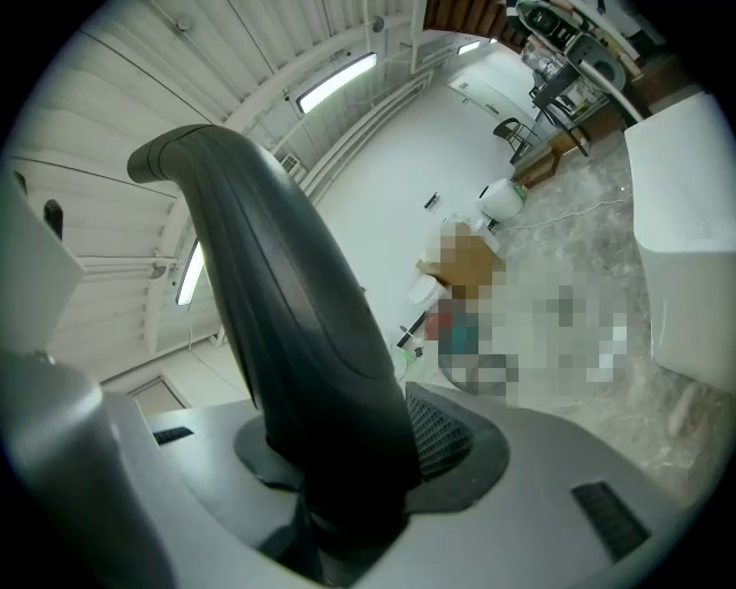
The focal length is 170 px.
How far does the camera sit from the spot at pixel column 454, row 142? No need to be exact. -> 221 cm.
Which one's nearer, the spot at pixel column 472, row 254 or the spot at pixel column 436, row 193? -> The spot at pixel column 472, row 254 is the nearer one.
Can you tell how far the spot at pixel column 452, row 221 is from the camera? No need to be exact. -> It's roughly 217 cm from the lens.
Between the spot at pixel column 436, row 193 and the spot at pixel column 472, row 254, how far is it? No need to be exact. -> 135 cm or so.
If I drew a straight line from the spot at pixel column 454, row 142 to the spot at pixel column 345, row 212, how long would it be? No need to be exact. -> That's roughly 228 cm.
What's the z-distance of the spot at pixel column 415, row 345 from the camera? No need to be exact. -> Approximately 217 cm.
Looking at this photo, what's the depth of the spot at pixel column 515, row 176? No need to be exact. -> Its depth is about 201 cm.
